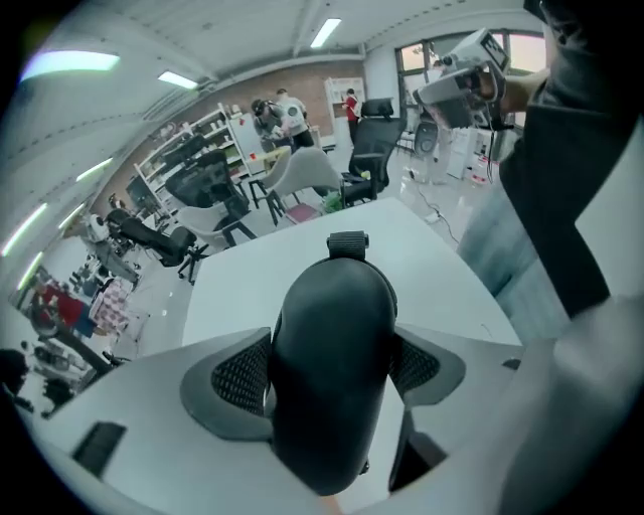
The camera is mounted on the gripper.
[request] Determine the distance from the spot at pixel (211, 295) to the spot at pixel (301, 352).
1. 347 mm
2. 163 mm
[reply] 1
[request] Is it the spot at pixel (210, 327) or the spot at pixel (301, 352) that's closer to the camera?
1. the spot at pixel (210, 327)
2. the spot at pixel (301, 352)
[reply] 2
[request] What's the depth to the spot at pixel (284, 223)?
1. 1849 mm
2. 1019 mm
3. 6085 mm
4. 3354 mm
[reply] 2
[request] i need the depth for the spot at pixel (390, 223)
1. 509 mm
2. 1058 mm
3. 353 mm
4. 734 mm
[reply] 3
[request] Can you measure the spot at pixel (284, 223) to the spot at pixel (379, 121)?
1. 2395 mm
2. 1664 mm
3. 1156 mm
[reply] 3
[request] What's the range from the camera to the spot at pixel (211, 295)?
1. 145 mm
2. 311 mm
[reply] 2
